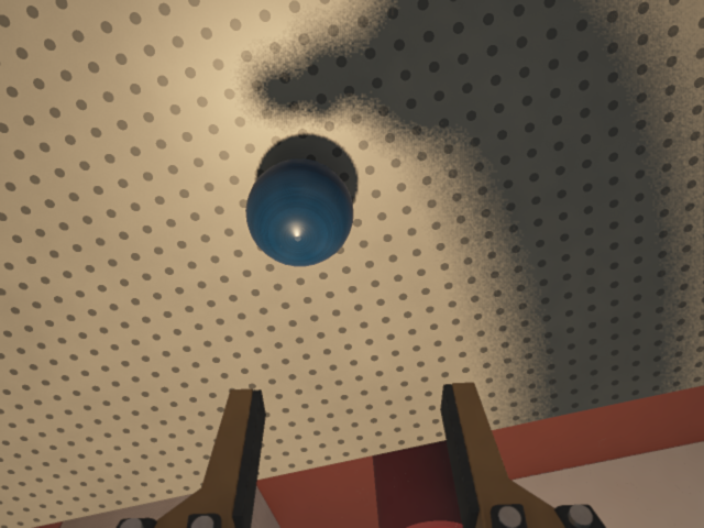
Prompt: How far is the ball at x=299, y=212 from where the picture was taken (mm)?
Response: Maybe 253 millimetres.

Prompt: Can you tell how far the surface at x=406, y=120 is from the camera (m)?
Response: Maybe 0.286 metres.

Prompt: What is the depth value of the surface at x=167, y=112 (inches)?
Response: Around 11.0 inches.

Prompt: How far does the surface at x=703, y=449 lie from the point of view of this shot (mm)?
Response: Approximately 1428 millimetres.

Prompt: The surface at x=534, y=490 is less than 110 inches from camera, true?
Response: yes

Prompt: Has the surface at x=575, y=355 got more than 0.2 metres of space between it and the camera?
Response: yes

